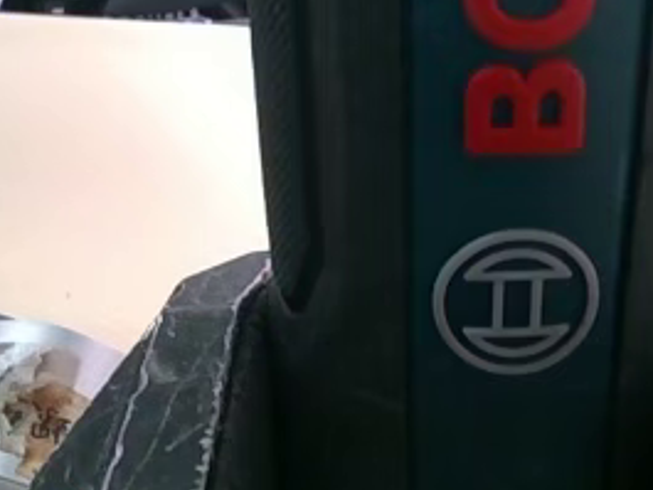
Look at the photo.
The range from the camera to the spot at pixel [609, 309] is 6.7 cm.
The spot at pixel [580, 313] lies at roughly 6.7 cm from the camera.
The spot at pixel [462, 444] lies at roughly 7.2 cm from the camera.
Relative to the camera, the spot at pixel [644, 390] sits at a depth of 7.2 cm.
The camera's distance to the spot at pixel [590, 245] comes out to 6.5 cm.
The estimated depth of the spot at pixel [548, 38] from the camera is 5.9 cm.
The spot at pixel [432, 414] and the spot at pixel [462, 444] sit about 0.3 cm from each other.
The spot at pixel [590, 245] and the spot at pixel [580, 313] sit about 0.5 cm from each other.
